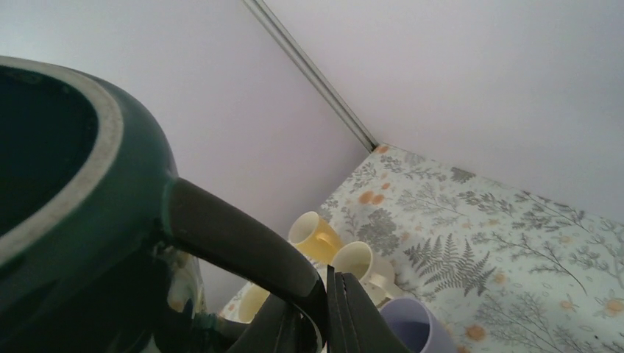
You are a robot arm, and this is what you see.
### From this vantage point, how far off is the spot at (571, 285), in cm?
37.3 centimeters.

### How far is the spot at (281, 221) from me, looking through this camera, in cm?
89.7 centimeters.

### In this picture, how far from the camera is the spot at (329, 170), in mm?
902 millimeters.

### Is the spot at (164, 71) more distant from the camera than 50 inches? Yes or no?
No.

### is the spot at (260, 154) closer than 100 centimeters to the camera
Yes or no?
Yes.

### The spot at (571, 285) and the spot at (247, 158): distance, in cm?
67.2 centimeters.

